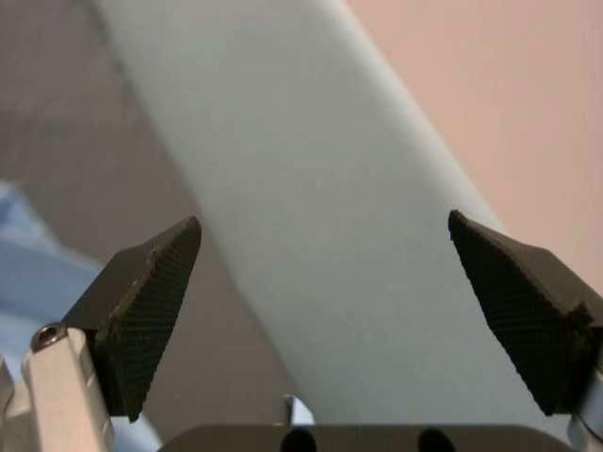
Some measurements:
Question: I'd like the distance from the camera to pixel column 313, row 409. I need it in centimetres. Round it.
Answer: Roughly 52 centimetres from the viewpoint.

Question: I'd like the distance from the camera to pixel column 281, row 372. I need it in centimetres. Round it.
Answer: Roughly 51 centimetres from the viewpoint.

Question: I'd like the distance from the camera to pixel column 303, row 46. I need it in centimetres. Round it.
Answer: Roughly 51 centimetres from the viewpoint.

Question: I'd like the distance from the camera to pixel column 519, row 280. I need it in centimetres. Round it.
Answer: Roughly 8 centimetres from the viewpoint.

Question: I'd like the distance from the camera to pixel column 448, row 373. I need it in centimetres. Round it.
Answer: Roughly 44 centimetres from the viewpoint.

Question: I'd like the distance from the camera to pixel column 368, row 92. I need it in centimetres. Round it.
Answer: Roughly 49 centimetres from the viewpoint.

